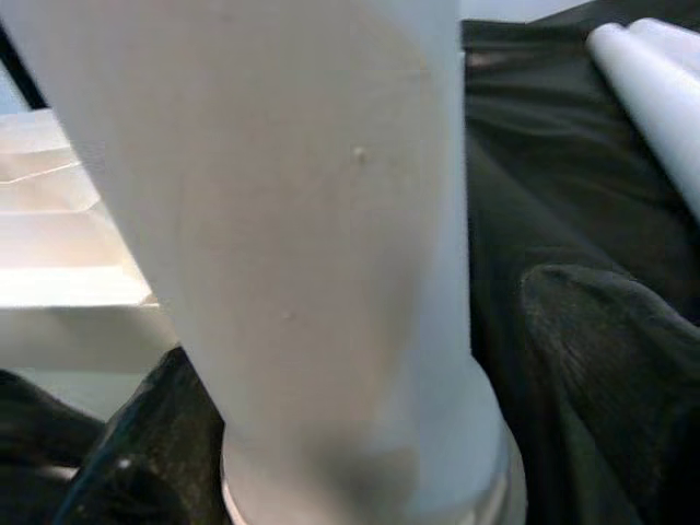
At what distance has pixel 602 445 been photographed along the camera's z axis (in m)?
0.069

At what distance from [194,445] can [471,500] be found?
4.3 cm

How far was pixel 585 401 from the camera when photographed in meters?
0.071

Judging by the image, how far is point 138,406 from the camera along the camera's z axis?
0.063m

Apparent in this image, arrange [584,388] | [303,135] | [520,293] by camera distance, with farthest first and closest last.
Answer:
[520,293] → [584,388] → [303,135]

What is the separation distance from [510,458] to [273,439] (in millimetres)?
43

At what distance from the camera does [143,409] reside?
0.205 ft

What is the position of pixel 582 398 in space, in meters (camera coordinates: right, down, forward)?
(0.038, 0.023, 0.072)

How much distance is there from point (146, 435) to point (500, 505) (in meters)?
0.056

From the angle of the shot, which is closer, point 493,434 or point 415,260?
point 415,260

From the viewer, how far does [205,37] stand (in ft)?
0.151

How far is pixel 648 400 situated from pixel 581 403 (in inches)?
0.45

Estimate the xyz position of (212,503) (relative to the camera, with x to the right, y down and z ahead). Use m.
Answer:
(-0.020, 0.037, 0.065)

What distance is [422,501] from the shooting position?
0.065 meters

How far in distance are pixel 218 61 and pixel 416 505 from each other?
6.5cm

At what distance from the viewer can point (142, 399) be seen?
0.210 ft

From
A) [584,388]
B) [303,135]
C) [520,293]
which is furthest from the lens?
[520,293]

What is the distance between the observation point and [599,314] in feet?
0.246

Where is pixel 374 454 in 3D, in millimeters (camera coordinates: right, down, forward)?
(3, 28, 62)

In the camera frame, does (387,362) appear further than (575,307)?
No

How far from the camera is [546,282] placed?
87mm

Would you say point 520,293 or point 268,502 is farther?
point 520,293
